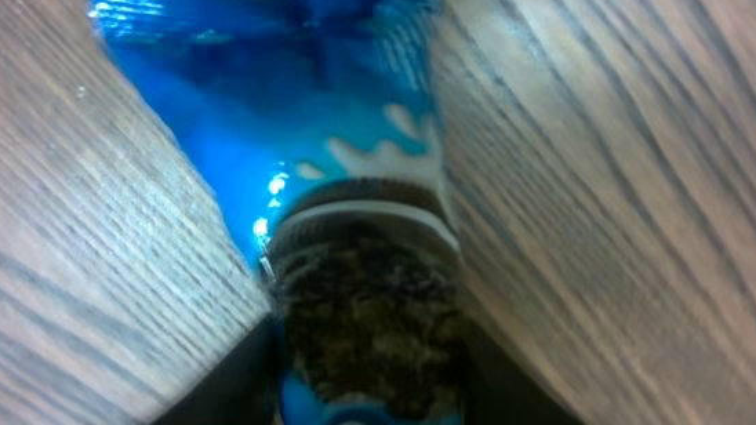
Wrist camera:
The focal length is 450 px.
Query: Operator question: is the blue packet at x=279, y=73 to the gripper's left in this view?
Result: Yep.
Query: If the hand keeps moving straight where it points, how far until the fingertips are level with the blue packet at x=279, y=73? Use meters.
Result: 0.016 m.
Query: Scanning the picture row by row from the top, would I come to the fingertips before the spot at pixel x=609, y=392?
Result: Yep.
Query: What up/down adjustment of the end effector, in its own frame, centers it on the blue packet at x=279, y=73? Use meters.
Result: Up 0.053 m.
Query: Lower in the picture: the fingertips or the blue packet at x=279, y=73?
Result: The fingertips.
